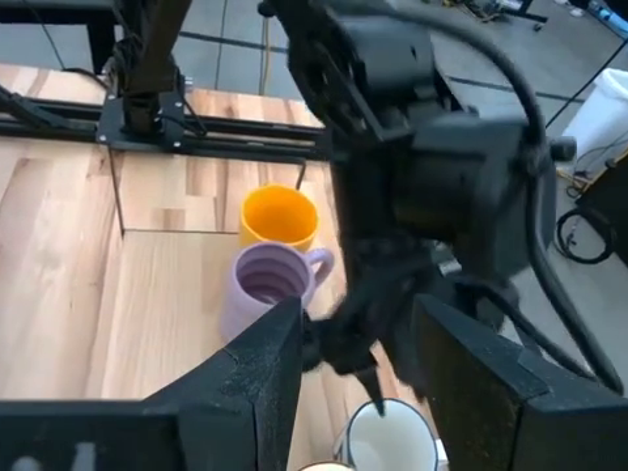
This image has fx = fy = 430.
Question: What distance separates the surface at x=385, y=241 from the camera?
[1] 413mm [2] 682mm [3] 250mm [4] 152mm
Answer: [3]

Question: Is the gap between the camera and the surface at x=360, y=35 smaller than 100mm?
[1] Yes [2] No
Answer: [2]

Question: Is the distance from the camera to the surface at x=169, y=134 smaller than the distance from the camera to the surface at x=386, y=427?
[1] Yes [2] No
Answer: [2]

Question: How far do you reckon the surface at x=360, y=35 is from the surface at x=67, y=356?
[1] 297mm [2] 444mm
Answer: [2]

